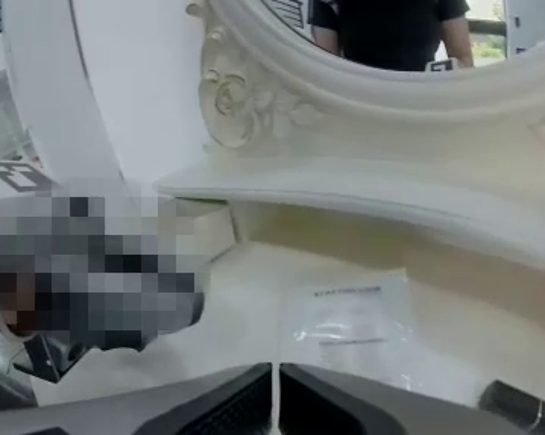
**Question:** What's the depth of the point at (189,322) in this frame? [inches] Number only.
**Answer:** 4.3

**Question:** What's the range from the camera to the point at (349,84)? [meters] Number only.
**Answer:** 0.222

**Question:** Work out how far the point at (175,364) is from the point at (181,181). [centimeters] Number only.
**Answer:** 24.6

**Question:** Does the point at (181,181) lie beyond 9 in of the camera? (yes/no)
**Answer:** Yes

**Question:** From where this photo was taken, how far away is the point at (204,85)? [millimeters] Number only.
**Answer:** 353

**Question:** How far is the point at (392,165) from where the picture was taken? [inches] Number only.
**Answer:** 9.6

